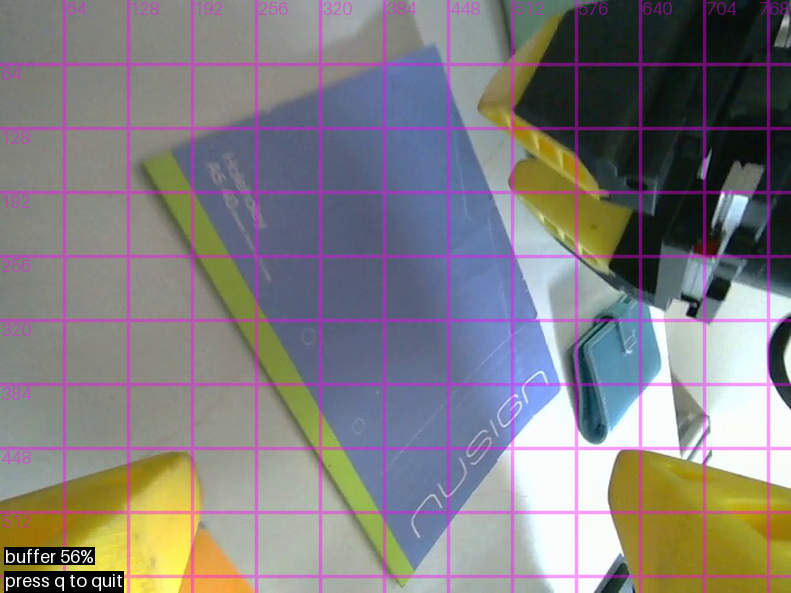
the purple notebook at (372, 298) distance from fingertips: 5.0 inches
